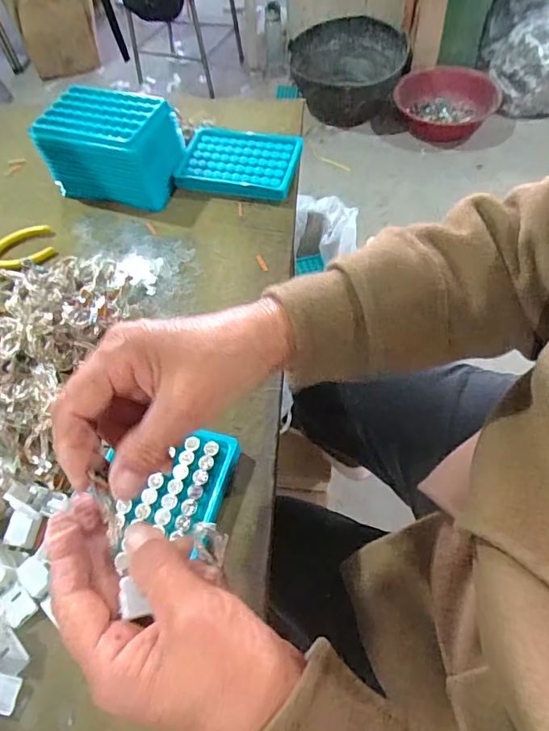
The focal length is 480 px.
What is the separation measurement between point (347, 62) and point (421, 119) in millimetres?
408

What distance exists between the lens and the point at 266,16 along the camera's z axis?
1.93 m

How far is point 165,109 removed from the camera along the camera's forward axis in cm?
51.9

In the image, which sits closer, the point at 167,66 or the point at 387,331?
the point at 387,331

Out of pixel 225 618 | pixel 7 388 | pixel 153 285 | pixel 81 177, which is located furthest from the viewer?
pixel 81 177

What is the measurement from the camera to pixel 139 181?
511 mm

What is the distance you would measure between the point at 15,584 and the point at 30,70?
214.8 centimetres

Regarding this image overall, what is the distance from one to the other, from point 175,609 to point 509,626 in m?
0.14

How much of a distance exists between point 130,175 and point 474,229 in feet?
1.20

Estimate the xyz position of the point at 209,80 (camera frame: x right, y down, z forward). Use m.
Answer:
(-0.263, -1.154, 1.957)

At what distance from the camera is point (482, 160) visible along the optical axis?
1634 millimetres

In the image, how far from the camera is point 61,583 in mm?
222

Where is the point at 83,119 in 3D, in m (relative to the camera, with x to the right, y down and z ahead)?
(-0.199, -0.257, 0.505)

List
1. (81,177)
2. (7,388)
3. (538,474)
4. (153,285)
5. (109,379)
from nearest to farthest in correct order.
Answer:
(109,379) → (538,474) → (7,388) → (153,285) → (81,177)

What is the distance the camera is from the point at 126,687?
0.20 m

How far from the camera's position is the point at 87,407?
0.765 ft

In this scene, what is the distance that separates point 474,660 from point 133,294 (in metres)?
0.41

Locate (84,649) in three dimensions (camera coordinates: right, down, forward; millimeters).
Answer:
(-81, 122, 207)

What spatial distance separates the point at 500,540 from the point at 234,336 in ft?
0.54

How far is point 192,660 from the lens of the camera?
7.91 inches

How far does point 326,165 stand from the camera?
5.395 ft

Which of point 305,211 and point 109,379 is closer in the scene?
point 109,379

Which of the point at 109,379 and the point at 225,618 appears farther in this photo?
the point at 109,379
